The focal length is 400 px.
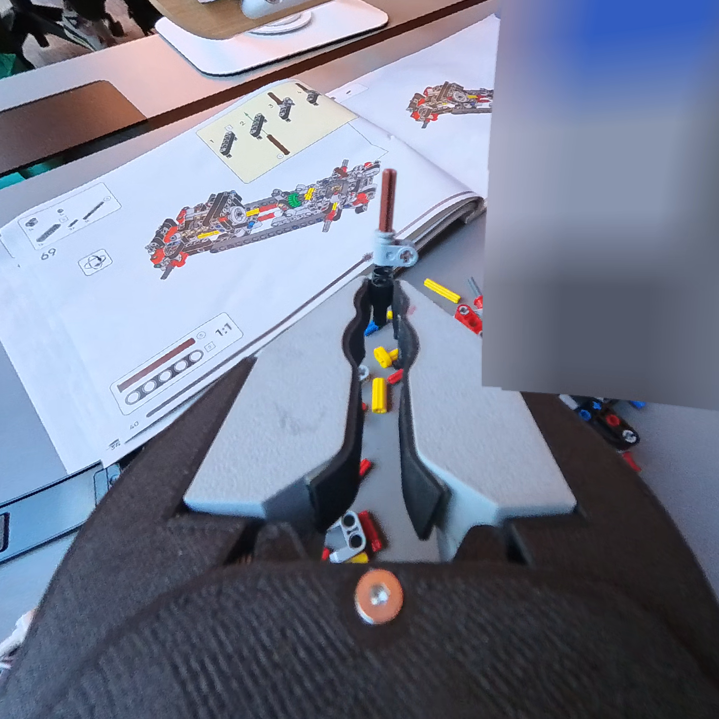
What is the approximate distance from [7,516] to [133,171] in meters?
0.217

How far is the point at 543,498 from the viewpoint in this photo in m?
0.066

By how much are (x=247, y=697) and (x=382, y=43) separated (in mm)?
506

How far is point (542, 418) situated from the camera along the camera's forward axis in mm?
79

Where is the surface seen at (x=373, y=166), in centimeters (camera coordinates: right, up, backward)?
(1.1, 13.5, -26.0)

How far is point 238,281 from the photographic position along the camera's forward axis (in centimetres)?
22.5

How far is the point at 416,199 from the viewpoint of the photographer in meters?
0.236

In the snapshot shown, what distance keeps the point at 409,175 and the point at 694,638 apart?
254 mm

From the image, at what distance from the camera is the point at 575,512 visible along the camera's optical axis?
0.211ft

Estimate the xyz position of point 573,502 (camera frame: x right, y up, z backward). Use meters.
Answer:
(0.035, -0.022, -0.065)

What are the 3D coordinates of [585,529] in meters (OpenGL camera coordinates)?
(0.035, -0.025, -0.062)

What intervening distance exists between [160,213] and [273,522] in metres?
0.256

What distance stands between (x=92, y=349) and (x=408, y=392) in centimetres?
19.8

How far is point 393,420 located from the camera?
19.6cm

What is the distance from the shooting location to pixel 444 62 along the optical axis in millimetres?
355

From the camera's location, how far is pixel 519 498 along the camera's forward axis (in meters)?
0.066

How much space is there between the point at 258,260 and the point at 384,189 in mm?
123

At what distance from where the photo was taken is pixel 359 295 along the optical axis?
11.9cm
